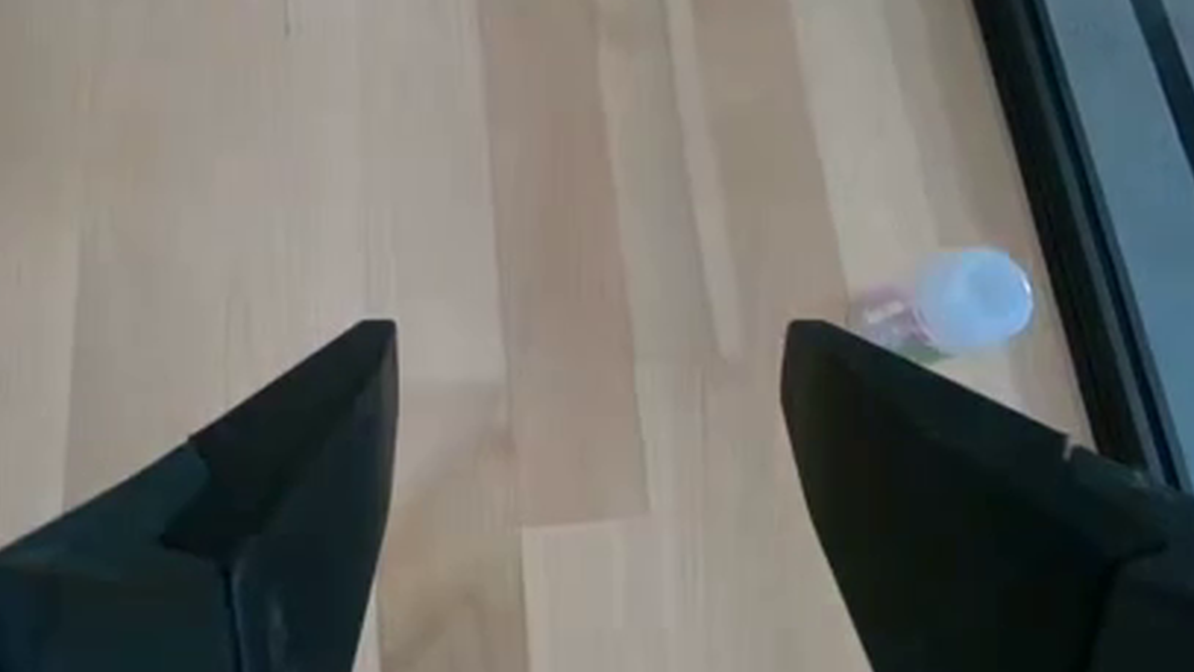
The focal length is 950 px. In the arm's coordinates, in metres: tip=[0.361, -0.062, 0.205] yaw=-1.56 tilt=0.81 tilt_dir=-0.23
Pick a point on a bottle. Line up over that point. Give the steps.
Bottle: pixel (957, 309)
Spot straight below the gripper: (366, 537)
Error right in the image ≈ 0.191 m
Error up in the image ≈ 0.074 m
Image right, in the arm's axes = (cos(yaw), sin(yaw)) = (cos(-1.56), sin(-1.56)) = (0.011, -1.000)
Image up, in the arm's axes = (-sin(yaw), cos(yaw)) = (1.000, 0.011)
Move = error right × image right + error up × image up = 0.191 × (0.011, -1.000) + 0.074 × (1.000, 0.011) = (0.076, -0.190) m
Target = tip + move = (0.361, -0.062) + (0.076, -0.190) = (0.437, -0.252) m
Distance to move = √(0.076² + (-0.190)²) = 0.205 m
Lined up already (within 0.02 m)? 0.205 ≥ 0.02, so no
